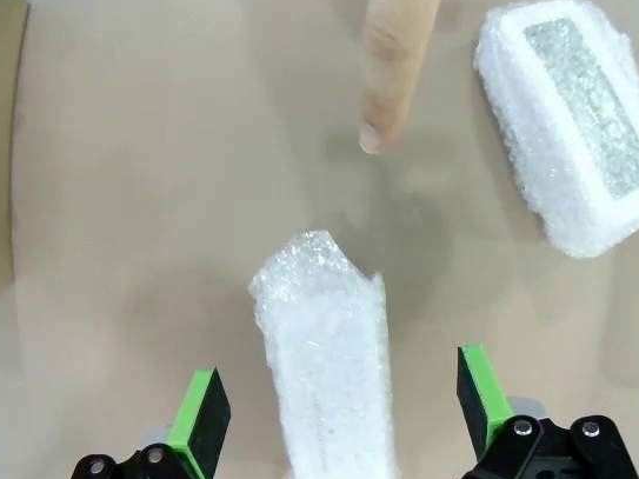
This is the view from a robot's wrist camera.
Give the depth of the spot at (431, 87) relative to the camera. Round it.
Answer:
0.26m, roughly.
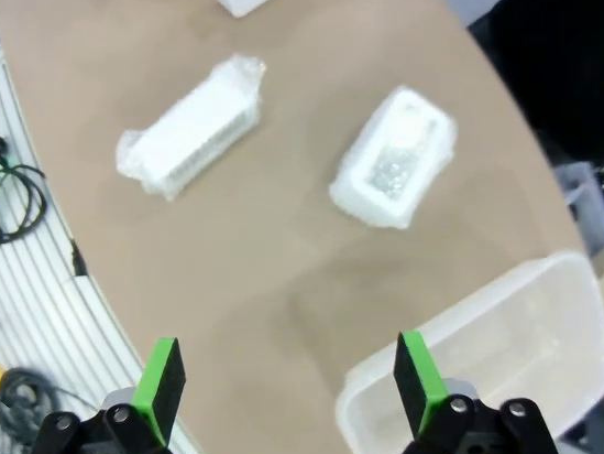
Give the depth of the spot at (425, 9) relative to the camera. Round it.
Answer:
0.47m, roughly.
